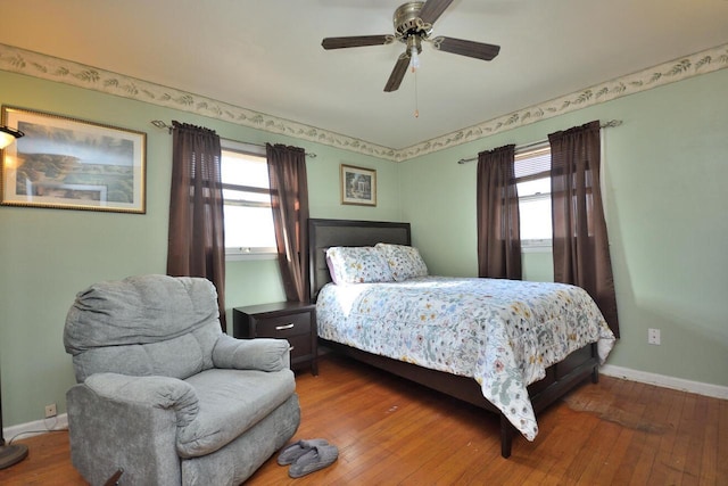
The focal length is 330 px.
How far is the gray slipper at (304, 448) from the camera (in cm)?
177.4
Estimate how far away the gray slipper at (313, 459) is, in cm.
169.9
